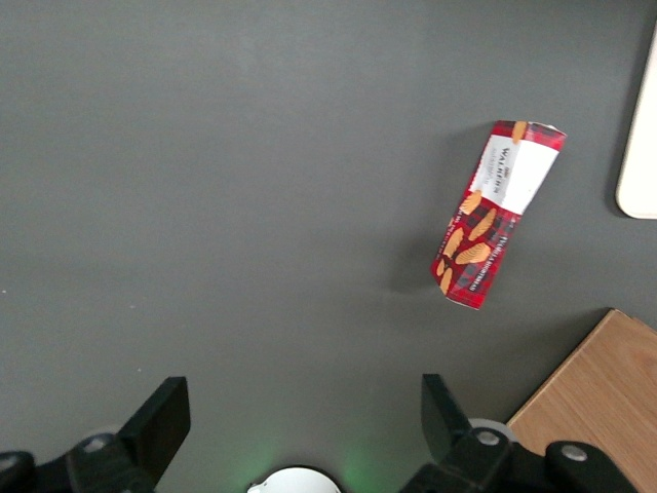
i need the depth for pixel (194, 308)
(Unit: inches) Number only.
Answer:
23.7
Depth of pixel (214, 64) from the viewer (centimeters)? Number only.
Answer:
50.0
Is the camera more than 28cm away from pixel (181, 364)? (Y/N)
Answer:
Y
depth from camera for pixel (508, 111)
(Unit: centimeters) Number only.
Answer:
49.2
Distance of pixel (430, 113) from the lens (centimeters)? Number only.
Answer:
49.9
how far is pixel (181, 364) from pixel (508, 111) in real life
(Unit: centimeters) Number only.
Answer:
59.8
